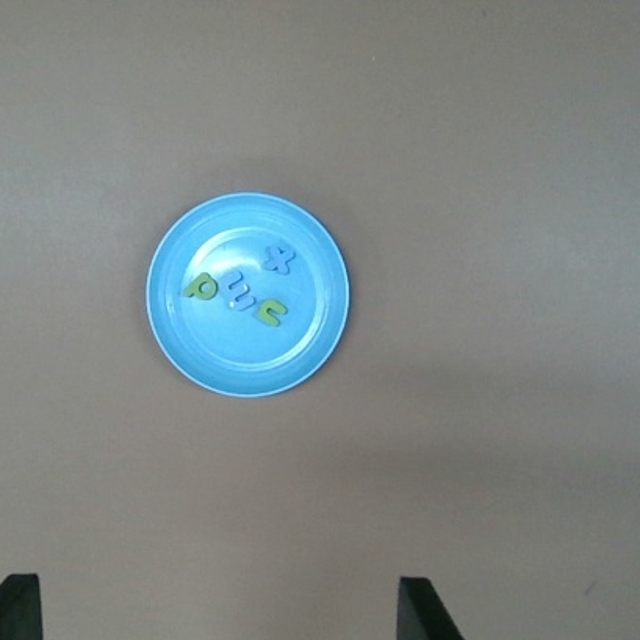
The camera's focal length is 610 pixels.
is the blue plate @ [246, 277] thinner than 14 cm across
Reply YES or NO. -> NO
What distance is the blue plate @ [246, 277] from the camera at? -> That's 60.8 cm.
